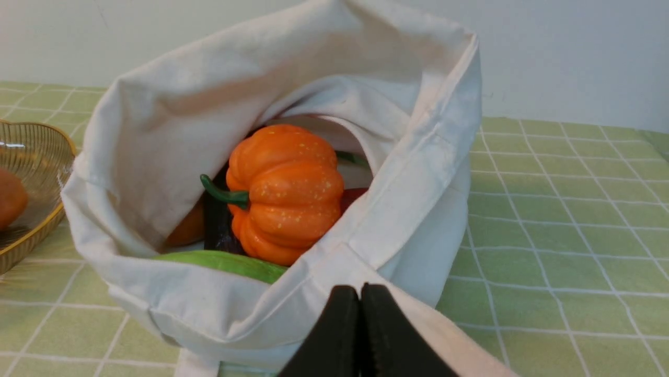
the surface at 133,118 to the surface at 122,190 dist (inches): 1.6
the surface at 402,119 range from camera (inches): 12.0
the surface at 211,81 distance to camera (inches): 10.4
